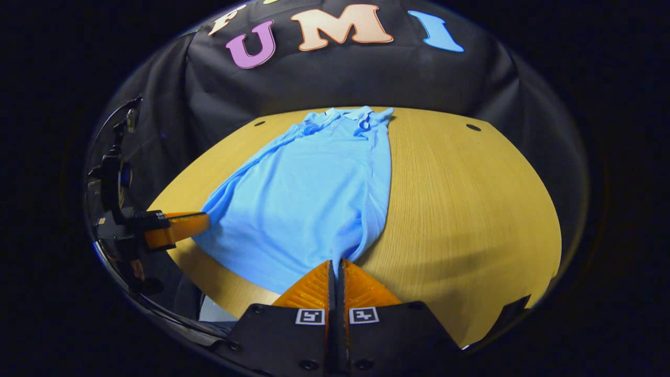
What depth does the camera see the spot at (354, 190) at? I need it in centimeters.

25.2 cm.

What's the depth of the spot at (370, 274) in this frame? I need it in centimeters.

15.8 cm.

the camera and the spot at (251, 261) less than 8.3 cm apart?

No.

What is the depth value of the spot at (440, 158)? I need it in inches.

11.1 in.

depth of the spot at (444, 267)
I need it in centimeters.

14.2 cm.

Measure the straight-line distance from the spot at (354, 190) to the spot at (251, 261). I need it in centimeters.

18.8 cm.

